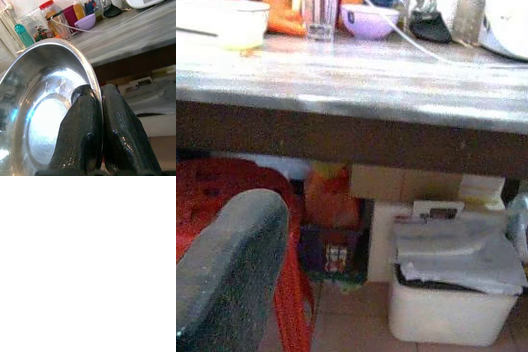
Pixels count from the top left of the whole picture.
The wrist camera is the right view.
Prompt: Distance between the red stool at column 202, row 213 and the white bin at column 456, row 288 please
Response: 54.1 cm

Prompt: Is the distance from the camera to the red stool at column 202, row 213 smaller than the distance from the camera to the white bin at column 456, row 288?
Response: yes

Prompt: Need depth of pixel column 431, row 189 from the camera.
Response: 100.1 cm

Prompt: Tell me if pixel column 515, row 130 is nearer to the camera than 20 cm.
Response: no

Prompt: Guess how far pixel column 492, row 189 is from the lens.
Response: 103.7 cm

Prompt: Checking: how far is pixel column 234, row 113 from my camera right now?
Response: 44.4 cm

